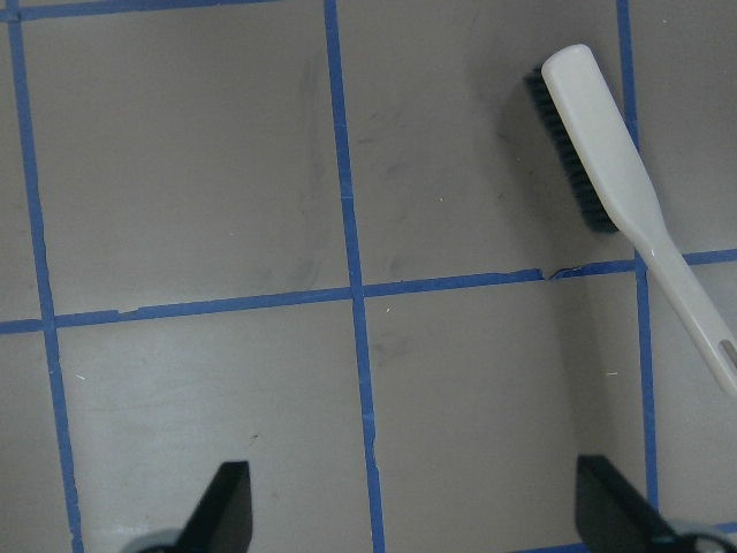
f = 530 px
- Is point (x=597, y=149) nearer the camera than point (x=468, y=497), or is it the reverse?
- point (x=597, y=149)
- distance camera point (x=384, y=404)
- 43.9cm
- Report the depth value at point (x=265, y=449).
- 43.6cm
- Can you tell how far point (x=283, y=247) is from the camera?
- 42.6cm
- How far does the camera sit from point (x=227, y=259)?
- 42.4cm
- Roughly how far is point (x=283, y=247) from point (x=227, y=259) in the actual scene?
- 4.6cm
